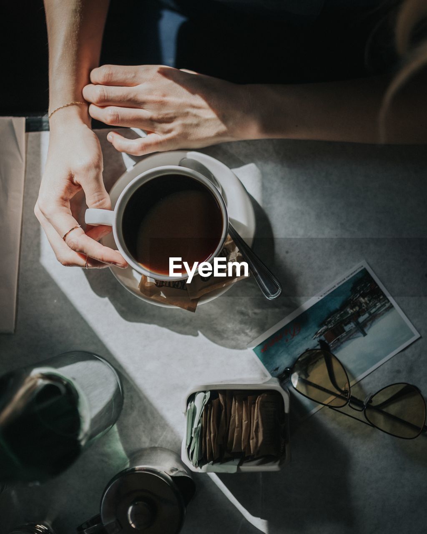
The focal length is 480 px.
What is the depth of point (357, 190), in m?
0.477
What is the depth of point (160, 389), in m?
0.475
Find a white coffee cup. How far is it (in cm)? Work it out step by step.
Pixel: (127, 195)
Edge pixels: (87, 223), (223, 200)
Size in the image = √((223 - 87)² + (223 - 200)²) = 138 px
Real size ≈ 11.0 cm
Depth = focal length × real size / size in the image = 480 × 11.0 / 138 = 38.3 cm
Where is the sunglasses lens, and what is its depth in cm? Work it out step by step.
Pixel: (320, 378)
Edge pixels: (297, 358), (347, 400)
Size in the image = √((347 - 297)² + (400 - 358)²) = 65 px
Real size ≈ 6.3 cm
Depth = focal length × real size / size in the image = 480 × 6.3 / 65 = 46.5 cm
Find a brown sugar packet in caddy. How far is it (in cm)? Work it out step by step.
Pixel: (269, 424)
Edge pixels: (268, 455), (270, 392)
Size in the image = √((270 - 268)² + (455 - 392)²) = 63 px
Real size ≈ 5.5 cm
Depth = focal length × real size / size in the image = 480 × 5.5 / 63 = 41.9 cm
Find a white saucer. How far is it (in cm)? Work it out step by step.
Pixel: (229, 195)
Edge pixels: (111, 270), (233, 173)
Size in the image = √((233 - 111)² + (270 - 173)²) = 156 px
Real size ≈ 14.0 cm
Depth = focal length × real size / size in the image = 480 × 14.0 / 156 = 43.1 cm
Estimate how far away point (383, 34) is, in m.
0.494
